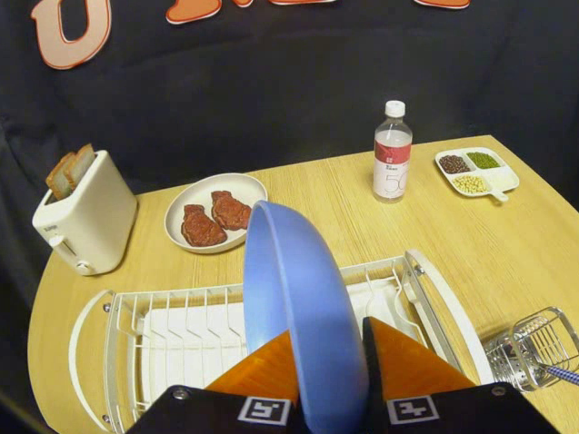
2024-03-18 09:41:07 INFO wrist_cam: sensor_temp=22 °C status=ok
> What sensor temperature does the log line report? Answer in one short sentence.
The log line reports a sensor temperature of 22 °C.
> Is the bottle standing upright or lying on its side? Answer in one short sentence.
The bottle is standing upright.
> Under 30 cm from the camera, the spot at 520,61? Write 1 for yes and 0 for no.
0
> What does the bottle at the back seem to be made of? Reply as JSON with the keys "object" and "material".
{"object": "bottle", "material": "clear plastic"}
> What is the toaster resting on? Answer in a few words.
A light wooden tabletop
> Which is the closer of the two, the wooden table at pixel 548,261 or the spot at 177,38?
The nearer to the camera, of the wooden table at pixel 548,261 and the spot at 177,38, is the wooden table at pixel 548,261.
